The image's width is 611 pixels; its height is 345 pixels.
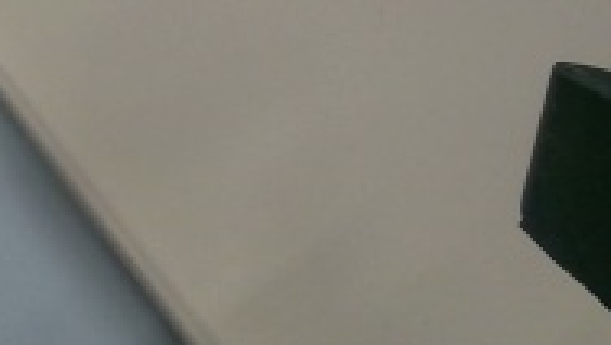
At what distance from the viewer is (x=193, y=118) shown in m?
0.187

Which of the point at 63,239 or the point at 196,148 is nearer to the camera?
the point at 63,239

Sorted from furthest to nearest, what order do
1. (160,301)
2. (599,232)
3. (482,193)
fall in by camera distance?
(482,193) > (160,301) > (599,232)

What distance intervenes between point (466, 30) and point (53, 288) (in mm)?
148

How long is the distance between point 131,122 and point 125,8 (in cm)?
4.4

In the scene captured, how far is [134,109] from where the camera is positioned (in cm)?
18.4

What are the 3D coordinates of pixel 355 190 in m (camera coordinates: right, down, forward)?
(0.012, 0.004, 0.185)

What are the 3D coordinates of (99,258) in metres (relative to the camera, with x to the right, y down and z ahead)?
(-0.047, 0.020, 0.158)

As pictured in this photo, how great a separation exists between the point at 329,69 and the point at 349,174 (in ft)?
0.120

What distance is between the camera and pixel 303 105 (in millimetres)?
197

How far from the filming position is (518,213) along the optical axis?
0.192 m

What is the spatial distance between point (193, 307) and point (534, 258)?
0.273 feet

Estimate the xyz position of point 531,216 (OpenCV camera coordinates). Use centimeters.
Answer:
(3.0, 0.6, 10.5)

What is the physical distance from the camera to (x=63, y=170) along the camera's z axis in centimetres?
16.0

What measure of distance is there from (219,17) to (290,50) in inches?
0.96

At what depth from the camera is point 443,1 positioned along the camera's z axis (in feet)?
0.775

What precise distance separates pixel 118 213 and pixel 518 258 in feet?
0.314

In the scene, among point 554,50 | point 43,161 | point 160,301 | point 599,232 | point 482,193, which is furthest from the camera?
point 554,50

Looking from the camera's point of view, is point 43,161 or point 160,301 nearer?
point 160,301

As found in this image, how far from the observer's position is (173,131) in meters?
0.183

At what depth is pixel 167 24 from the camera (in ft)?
0.673

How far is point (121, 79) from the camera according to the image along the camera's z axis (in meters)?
0.189
